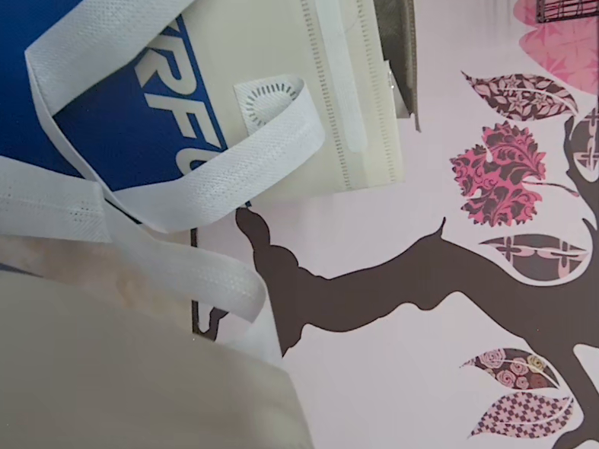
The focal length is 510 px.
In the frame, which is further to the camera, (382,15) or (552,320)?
(552,320)

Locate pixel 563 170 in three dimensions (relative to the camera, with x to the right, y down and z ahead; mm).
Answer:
(222, -43, 417)

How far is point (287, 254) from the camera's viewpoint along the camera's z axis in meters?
0.542

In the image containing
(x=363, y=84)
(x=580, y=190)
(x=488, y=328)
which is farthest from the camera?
(x=488, y=328)

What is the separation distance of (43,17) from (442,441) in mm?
442

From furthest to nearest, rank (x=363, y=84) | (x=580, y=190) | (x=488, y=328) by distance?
(x=488, y=328), (x=580, y=190), (x=363, y=84)

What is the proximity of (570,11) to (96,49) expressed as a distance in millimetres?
372

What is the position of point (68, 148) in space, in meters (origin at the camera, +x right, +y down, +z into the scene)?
(-0.101, -0.032, 0.231)

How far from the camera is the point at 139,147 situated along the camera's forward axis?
0.845ft

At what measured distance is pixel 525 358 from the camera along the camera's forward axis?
0.437 metres

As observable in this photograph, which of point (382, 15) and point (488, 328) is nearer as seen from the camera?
point (382, 15)

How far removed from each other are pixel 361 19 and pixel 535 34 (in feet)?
0.923

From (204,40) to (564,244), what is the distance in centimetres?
33.9

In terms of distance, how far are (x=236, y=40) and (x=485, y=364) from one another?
0.357 metres

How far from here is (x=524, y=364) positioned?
0.437m

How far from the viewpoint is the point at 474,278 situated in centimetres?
45.5

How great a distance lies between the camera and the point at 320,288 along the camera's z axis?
527 mm

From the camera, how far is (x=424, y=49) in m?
0.467

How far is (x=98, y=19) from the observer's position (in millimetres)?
194

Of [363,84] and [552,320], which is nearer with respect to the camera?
[363,84]

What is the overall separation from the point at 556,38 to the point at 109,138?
1.191 ft

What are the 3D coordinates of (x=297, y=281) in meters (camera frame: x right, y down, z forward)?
(0.000, 0.054, 0.538)

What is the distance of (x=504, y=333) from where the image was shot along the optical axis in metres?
0.444
